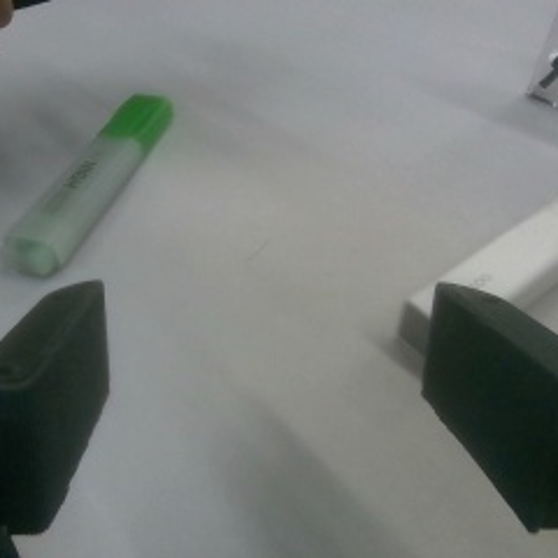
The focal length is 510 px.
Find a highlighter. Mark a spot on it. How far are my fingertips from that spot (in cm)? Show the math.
Where the fingertips would meet: at (259, 308), depth: about 11.2 cm
Highlighter: at (45, 238), depth: about 18.8 cm
Forward = object depth - fingertip depth = 18.8 - 11.2 = 7.6 cm
Right of the fingertips: about -7.4 cm
Down from the fingertips: about -2.2 cm
Straight-line distance = sqrt(forward^2 + right^2 + down^2) = sqrt(7.6^2 + (-7.4)^2 + (-2.2)^2) = 10.8 cm
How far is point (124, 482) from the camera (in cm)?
13.9
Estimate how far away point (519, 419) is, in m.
0.075
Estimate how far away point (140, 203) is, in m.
0.220
